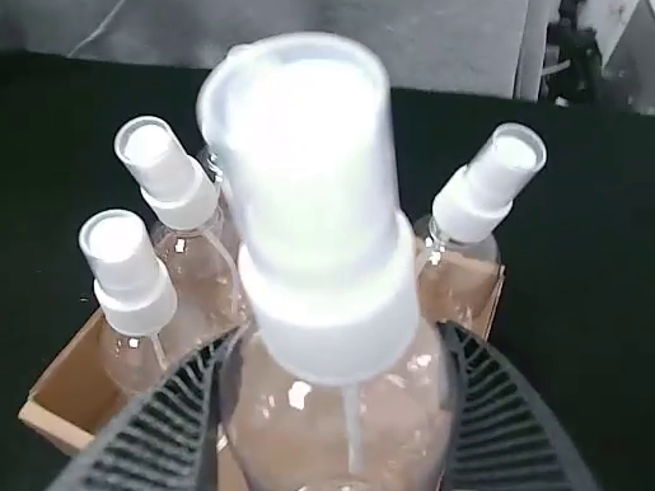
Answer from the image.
<question>how far away is the box at pixel x=62, y=406 from the camera in this shot
Tell me briefly.</question>
<answer>Roughly 9.4 inches.</answer>
<question>Length of the straight line joining point x=579, y=360 and the box at pixel x=62, y=406? Tell me briefly.</question>
<answer>Best guess: 9.2 inches.</answer>
<question>Quick one: depth of point x=435, y=346? Answer in a sentence.</question>
<answer>The camera is 4.2 inches from point x=435, y=346.</answer>
